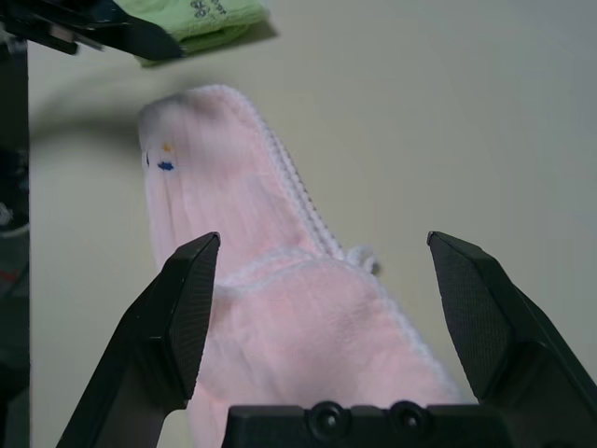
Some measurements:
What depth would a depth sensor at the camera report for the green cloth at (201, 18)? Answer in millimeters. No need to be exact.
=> 430 millimetres
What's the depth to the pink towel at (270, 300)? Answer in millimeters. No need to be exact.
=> 232 millimetres
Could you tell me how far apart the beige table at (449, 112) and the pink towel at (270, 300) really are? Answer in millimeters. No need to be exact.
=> 245 millimetres
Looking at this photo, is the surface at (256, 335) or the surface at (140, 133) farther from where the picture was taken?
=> The surface at (140, 133)
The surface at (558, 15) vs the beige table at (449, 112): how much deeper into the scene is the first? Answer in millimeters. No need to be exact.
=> 65 millimetres
